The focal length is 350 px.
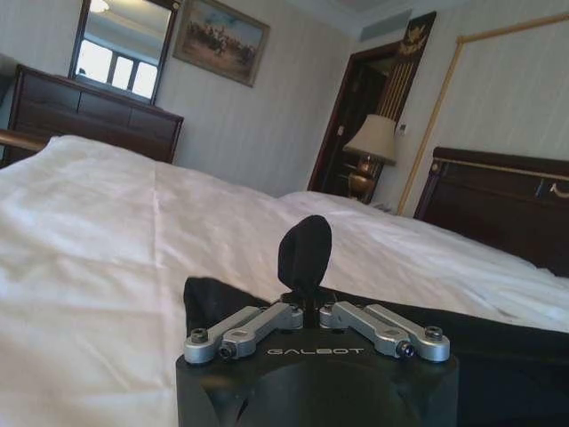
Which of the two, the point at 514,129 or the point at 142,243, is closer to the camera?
the point at 142,243

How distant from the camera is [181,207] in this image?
29.84 inches

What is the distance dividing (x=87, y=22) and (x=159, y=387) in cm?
350.8

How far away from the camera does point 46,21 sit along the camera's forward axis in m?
2.777

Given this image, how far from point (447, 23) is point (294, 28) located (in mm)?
1531

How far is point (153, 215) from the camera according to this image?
60.2cm

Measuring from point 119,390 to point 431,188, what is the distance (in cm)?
242.7

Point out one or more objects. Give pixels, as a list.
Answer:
- black cloth (498, 357)

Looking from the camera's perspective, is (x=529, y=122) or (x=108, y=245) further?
(x=529, y=122)

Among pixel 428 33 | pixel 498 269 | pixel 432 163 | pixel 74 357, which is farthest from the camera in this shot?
pixel 428 33

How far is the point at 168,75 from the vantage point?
127.12 inches

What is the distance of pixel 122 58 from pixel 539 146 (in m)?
3.188

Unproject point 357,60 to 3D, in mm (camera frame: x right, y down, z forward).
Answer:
(753, -1679, 3697)

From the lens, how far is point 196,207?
0.817 meters

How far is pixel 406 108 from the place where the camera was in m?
2.857

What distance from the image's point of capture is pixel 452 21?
103.05 inches

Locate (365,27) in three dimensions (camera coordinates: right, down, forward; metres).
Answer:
(0.836, -2.023, 3.679)

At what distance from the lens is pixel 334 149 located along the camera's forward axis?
389.3 cm
